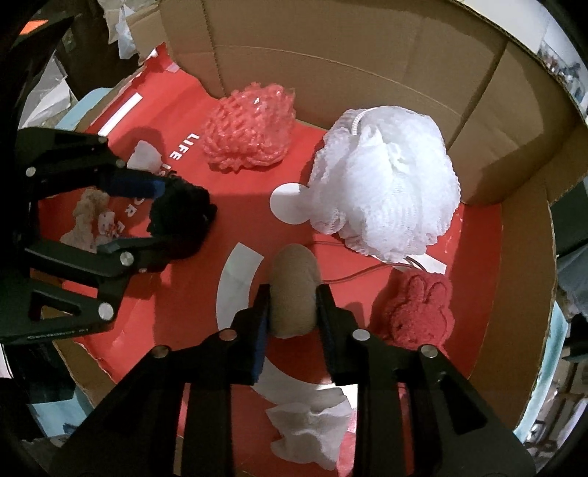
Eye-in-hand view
Of the two, the surface at (400, 306) and the surface at (114, 207), the farther is the surface at (114, 207).
Of the two, the surface at (402, 122) and the surface at (179, 76), the farther is the surface at (179, 76).
Of the two, the surface at (401, 155) and the surface at (234, 225), the farther is the surface at (234, 225).
Along the camera's viewing axis, the surface at (261, 81) is 16 cm out.
The straight-line distance between the surface at (114, 207) and the surface at (401, 155) is 21 cm.
